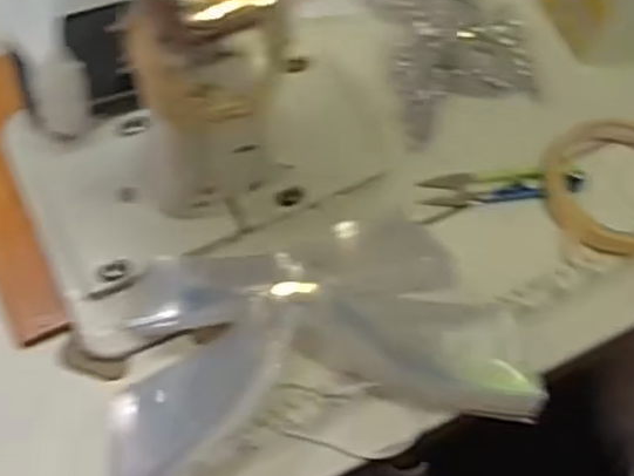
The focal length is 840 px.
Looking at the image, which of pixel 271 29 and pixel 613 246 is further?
pixel 613 246

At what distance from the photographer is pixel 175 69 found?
0.379 m

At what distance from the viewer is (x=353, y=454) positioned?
452mm

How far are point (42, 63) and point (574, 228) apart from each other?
0.322 m

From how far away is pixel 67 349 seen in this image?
0.485 m

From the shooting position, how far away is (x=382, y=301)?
0.491m

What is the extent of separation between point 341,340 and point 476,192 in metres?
0.130

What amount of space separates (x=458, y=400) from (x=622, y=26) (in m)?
0.257

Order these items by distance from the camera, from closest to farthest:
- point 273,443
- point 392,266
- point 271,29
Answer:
point 271,29 < point 273,443 < point 392,266

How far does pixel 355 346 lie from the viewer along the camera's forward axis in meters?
0.480

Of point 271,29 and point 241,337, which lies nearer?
point 271,29

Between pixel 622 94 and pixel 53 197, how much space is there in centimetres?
37.5

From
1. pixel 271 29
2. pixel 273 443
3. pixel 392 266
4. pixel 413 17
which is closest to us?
pixel 271 29

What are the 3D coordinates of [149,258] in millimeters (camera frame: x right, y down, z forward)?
(-98, 12, 496)

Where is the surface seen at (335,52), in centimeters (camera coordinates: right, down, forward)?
(1.2, -12.1, 54.7)

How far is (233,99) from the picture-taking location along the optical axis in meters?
0.411

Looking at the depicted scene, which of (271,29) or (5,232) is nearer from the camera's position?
(271,29)

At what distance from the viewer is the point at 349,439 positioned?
0.456m

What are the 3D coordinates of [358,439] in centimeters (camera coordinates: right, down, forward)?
(2.2, 10.9, 45.6)

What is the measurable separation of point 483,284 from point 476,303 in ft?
0.050

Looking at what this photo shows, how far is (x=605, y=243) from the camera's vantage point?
0.501 meters

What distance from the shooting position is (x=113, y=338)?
48.5 cm

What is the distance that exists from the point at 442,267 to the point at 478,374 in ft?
0.235
